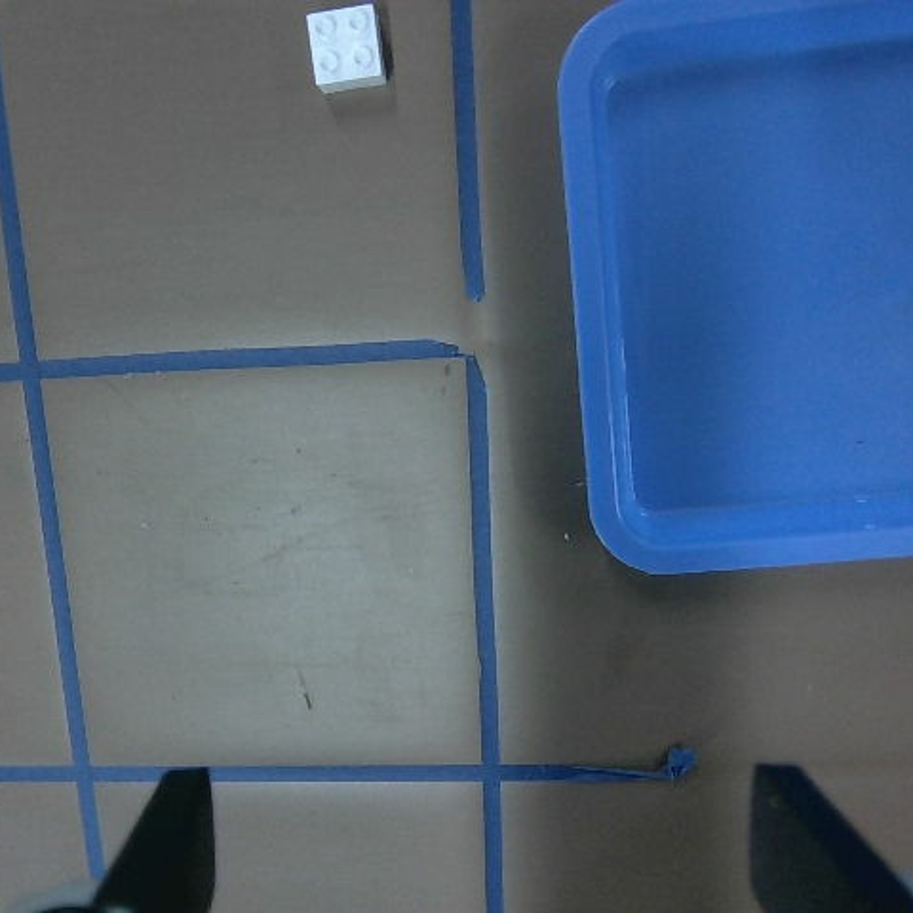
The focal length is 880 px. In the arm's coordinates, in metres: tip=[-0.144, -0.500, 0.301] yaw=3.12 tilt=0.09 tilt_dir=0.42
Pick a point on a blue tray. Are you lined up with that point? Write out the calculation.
Blue tray: at (796, 172)
Going straight down, the gripper lands at: (491, 479)
Error right in the image ~ 0.149 m
Error up in the image ~ 0.150 m
Image right, in the arm's axes = (cos(yaw), sin(yaw)) = (cos(3.12), sin(3.12)) = (-1.000, 0.022)
Image up, in the arm's axes = (-sin(yaw), cos(yaw)) = (-0.022, -1.000)
Move = error right * image right + error up * image up = 0.149 * (-1.000, 0.022) + 0.150 * (-0.022, -1.000) = (-0.152, -0.147) m
Goal = tip + move = (-0.144, -0.500) + (-0.152, -0.147) = (-0.296, -0.647) m
Distance to move = sqrt((-0.152)**2 + (-0.147)**2) = 0.211 m
Lined up (within 0.02 m)? 0.211 >= 0.02, so no
